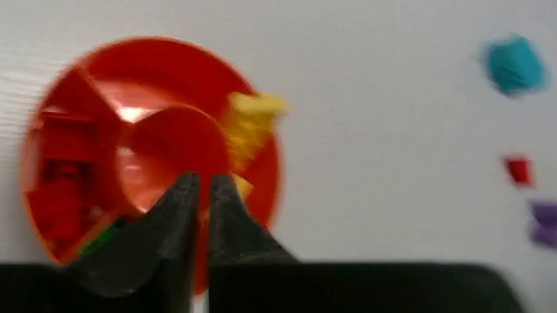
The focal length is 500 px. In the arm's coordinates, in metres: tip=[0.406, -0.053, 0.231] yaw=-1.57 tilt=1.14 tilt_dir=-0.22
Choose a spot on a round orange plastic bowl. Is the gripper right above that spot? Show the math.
Round orange plastic bowl: pixel (74, 166)
Where the gripper would land: (115, 201)
Offset right in the picture ≈ -0.017 m
Offset up in the picture ≈ 0.020 m
Picture right, in the arm's axes = (cos(yaw), sin(yaw)) = (cos(-1.57), sin(-1.57)) = (0.001, -1.000)
Picture up, in the arm's axes = (-sin(yaw), cos(yaw)) = (1.000, 0.001)
Move = offset right · picture right + offset up · picture up = -0.017 · (0.001, -1.000) + 0.020 · (1.000, 0.001) = (0.020, 0.017) m
Target = tip + move = (0.406, -0.053) + (0.020, 0.017) = (0.426, -0.036) m
Distance to move = √(0.020² + 0.017²) = 0.026 m
Lined up (within 0.02 m)? 0.026 ≥ 0.02, so no
